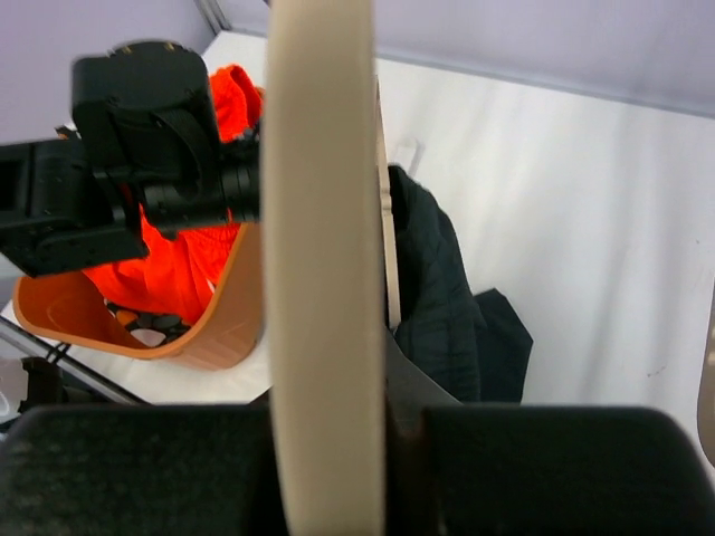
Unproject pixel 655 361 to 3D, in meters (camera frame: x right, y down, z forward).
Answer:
(0.346, 0.104, 0.511)

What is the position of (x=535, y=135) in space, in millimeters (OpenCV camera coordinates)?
(270, -213, 676)

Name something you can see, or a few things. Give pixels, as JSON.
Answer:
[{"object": "shorts", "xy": [441, 290]}, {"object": "hanger", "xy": [324, 223]}]

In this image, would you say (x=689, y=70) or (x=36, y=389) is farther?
(x=689, y=70)

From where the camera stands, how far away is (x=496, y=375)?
1.736 feet

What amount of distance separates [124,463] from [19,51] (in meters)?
0.883

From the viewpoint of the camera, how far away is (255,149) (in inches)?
11.41

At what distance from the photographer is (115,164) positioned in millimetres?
246

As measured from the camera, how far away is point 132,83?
0.220 meters

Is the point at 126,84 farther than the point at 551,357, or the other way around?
the point at 551,357

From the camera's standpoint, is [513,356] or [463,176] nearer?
[513,356]

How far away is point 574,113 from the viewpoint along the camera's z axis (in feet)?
2.236

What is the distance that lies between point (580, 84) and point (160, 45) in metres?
0.679

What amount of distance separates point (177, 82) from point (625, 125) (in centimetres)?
66.6

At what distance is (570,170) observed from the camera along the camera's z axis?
640mm

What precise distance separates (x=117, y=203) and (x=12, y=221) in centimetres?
5.3

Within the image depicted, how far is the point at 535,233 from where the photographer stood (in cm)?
60.6

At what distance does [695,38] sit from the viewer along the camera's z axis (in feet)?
1.892
